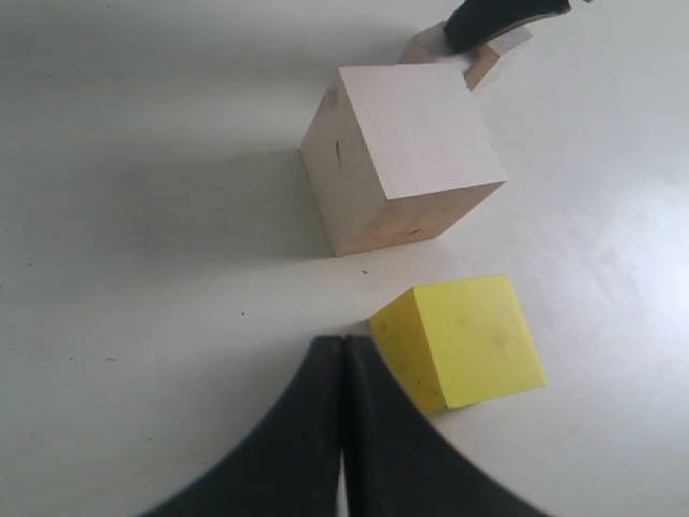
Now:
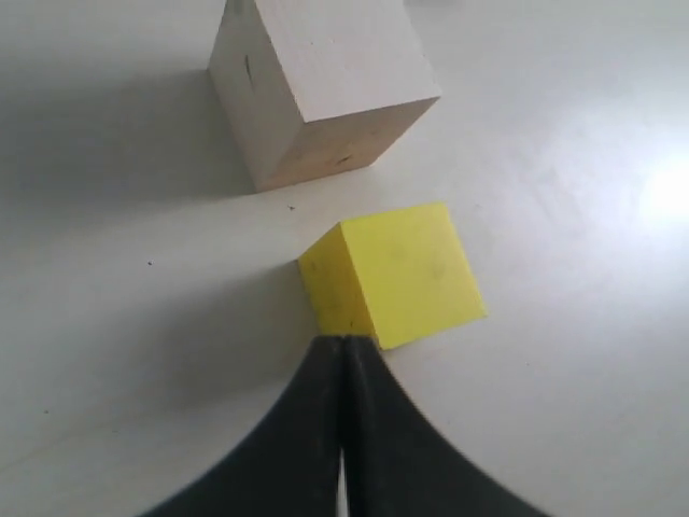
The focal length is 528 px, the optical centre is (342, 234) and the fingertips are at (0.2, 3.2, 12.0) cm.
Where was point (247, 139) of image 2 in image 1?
[330, 210]
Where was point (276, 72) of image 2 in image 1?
[364, 156]
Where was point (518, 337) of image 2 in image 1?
[577, 412]
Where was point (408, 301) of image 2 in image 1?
[473, 364]
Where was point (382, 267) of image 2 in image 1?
[449, 331]
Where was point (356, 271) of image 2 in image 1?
[426, 333]
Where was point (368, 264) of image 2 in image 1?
[437, 327]
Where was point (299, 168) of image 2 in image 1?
[375, 237]
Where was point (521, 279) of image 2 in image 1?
[580, 354]
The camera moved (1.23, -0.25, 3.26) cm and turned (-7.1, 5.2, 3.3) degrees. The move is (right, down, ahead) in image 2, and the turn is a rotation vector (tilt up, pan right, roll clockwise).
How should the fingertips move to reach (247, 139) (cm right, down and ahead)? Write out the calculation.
In image 1: (330, 210)
Lens distortion: small
Without the rotation = (330, 210) rotated by (7.1, -5.2, -3.3) degrees = (278, 145)
Shift in x = 278 - 247 = 31 px
Pixels from centre = 278 - 342 = -64 px
Depth = (focal length * move right - pixels from centre * move ahead) / shift = (528 * 1.23 - (-64) * 3.26) / 31 = (649.44 - (-208.64)) / 31 = 858.08 / 31 = 27.7 cm
Right of the camera = (x - centre x) * depth / focal length = (247 - 342) * 27.7 / 528 = -5.0 cm
Down from the camera = (y - centre y) * depth / focal length = (139 - 234) * 27.7 / 528 = -5.0 cm
From the fingertips = (right, down, depth) - fingertips = (-5.0, -5.0, 27.7) - (0.2, 3.2, 12.0) = (-5.2, -8.2, 15.7) cm
Would closing now pinch that exact spot? no
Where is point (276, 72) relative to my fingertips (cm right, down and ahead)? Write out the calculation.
In image 1: (364, 156)
Lens distortion: small
Without the rotation = (364, 156) rotated by (7.1, -5.2, -3.3) degrees = (309, 88)
Shift in x = 309 - 276 = 33 px
Pixels from centre = 309 - 342 = -33 px
Depth = (focal length * move right - pixels from centre * move ahead) / shift = (528 * 1.23 - (-33) * 3.26) / 33 = (649.44 - (-107.58)) / 33 = 757.02 / 33 = 22.9 cm
Right of the camera = (x - centre x) * depth / focal length = (276 - 342) * 22.9 / 528 = -2.9 cm
Down from the camera = (y - centre y) * depth / focal length = (72 - 234) * 22.9 / 528 = -7.0 cm
From the fingertips = (right, down, depth) - fingertips = (-2.9, -7.0, 22.9) - (0.2, 3.2, 12.0) = (-3.1, -10.2, 10.9) cm
Would closing now pinch that exact spot? no
